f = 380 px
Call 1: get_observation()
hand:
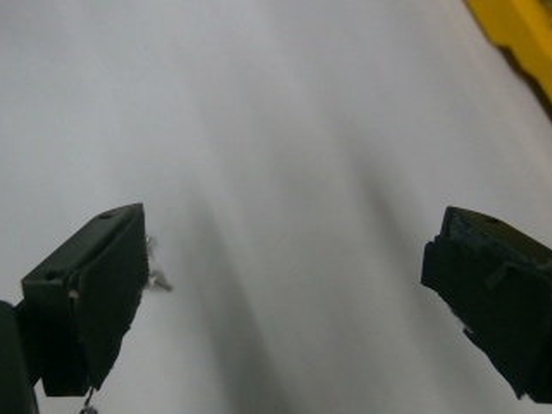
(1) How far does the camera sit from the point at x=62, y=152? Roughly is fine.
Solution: 16 centimetres
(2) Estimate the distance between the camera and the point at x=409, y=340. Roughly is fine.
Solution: 18 centimetres
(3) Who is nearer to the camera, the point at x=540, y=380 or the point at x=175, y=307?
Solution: The point at x=540, y=380
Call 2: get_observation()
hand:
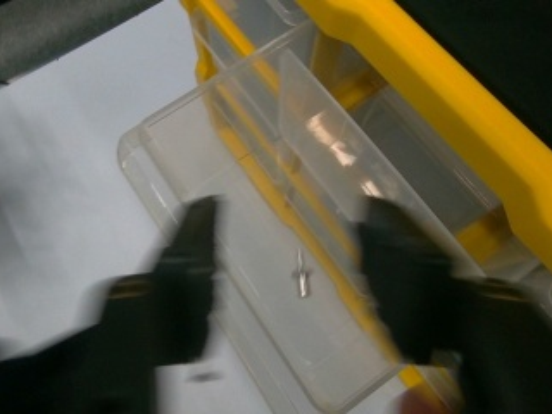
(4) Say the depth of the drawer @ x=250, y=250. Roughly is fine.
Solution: 42 centimetres
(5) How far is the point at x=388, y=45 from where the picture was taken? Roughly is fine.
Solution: 13 centimetres
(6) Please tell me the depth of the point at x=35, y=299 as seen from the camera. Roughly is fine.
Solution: 39 centimetres
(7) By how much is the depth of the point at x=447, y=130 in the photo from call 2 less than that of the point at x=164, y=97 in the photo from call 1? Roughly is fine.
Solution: 5 centimetres
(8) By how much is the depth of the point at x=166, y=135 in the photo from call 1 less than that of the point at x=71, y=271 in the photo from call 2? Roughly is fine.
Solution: 23 centimetres
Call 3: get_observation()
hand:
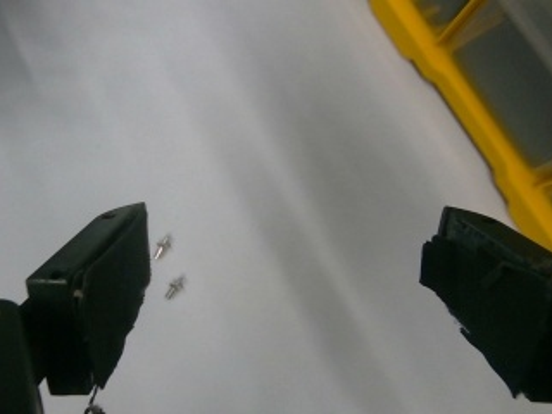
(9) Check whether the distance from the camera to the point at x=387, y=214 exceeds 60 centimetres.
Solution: No
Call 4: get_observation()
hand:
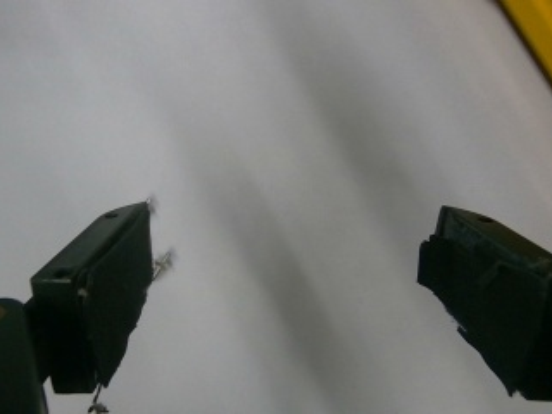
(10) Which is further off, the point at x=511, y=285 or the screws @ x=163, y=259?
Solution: The screws @ x=163, y=259
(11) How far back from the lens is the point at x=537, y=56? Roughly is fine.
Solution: 23 centimetres
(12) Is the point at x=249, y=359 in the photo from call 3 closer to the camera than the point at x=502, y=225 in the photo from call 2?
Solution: No
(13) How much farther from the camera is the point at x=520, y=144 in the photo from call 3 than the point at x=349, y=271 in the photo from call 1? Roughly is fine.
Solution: 8 centimetres
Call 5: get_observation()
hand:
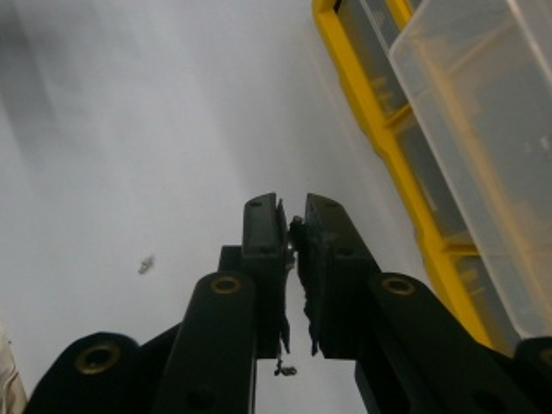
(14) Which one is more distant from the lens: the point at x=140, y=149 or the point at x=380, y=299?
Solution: The point at x=140, y=149
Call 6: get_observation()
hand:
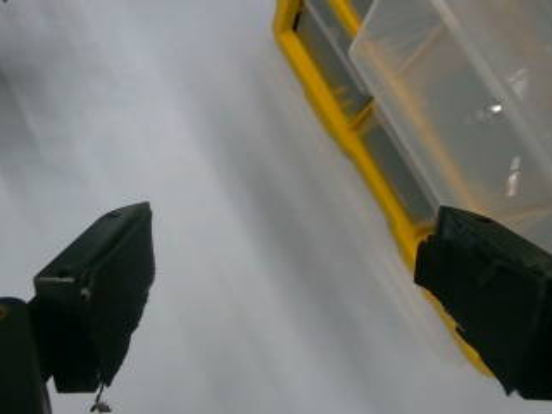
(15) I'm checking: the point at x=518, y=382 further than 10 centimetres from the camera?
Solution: No
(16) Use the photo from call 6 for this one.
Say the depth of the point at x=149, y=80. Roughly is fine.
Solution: 37 centimetres
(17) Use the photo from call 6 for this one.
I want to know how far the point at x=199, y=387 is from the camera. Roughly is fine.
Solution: 33 centimetres
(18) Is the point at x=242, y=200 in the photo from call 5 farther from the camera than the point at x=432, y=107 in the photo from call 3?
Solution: Yes
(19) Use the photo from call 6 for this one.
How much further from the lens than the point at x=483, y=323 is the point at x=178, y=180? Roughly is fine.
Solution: 28 centimetres
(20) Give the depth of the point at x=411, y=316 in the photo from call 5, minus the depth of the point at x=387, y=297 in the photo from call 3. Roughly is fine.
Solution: -21 centimetres
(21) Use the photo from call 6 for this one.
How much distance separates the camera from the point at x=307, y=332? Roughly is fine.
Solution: 35 centimetres
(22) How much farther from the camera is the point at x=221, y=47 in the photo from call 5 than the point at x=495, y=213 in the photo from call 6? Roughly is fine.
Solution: 10 centimetres
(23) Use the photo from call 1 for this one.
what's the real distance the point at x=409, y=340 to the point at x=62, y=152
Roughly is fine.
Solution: 18 centimetres
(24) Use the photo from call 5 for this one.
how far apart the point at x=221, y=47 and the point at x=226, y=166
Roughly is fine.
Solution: 12 centimetres
